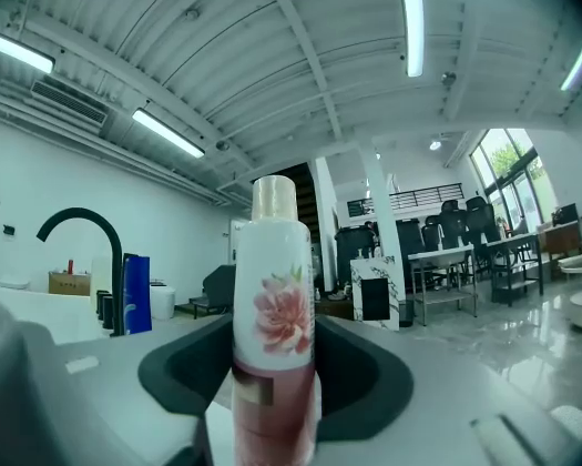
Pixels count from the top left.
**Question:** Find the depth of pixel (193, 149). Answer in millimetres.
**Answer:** 2157 mm.

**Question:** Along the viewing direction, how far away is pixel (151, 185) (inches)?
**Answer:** 102.9 in.

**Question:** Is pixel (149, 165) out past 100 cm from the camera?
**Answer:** Yes.

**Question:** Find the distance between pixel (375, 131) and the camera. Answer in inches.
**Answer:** 92.3 in.

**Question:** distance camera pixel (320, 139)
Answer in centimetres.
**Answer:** 267.3 cm.

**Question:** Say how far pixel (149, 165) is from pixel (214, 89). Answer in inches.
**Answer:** 68.7 in.

